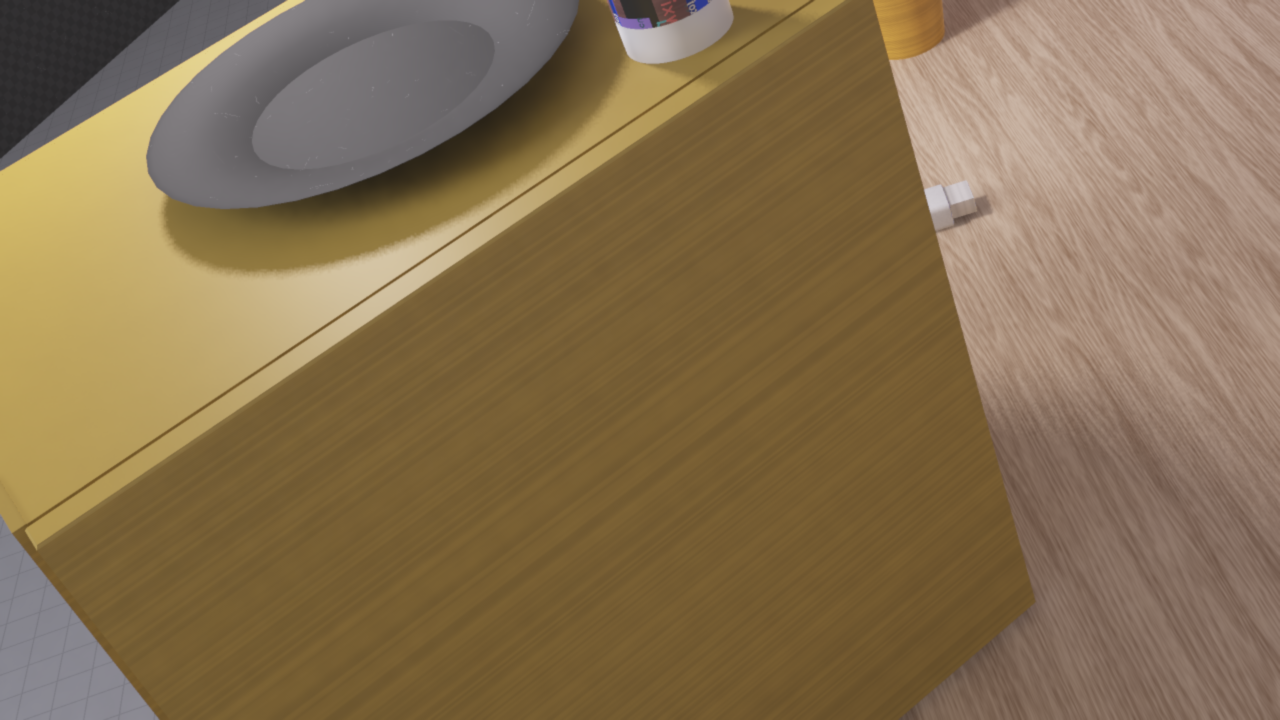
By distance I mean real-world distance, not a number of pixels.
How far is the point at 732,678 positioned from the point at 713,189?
22.6cm

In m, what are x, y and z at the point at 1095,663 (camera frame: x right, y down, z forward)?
(0.215, 0.143, 0.782)

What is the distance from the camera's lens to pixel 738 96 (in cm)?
59.9

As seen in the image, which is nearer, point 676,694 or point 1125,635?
point 676,694

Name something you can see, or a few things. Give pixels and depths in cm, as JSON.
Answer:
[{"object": "plate", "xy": [345, 94], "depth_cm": 68.1}]

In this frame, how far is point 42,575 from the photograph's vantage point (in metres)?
2.27

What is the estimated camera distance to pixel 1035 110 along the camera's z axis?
1150mm

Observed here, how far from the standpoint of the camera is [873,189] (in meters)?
0.65

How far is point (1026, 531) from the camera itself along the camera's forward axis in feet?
2.82

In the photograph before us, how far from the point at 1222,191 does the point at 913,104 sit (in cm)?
26.1

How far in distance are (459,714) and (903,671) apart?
0.791 feet

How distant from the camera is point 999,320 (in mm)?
993

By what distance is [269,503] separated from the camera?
553 millimetres

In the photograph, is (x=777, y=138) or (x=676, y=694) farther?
(x=676, y=694)

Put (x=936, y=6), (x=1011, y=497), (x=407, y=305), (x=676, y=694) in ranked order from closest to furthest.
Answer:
(x=407, y=305)
(x=676, y=694)
(x=1011, y=497)
(x=936, y=6)

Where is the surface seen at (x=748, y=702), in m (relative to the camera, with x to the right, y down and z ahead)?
(0.047, 0.150, 0.726)

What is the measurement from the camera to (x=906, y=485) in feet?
2.40

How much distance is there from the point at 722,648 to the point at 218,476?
0.25 meters
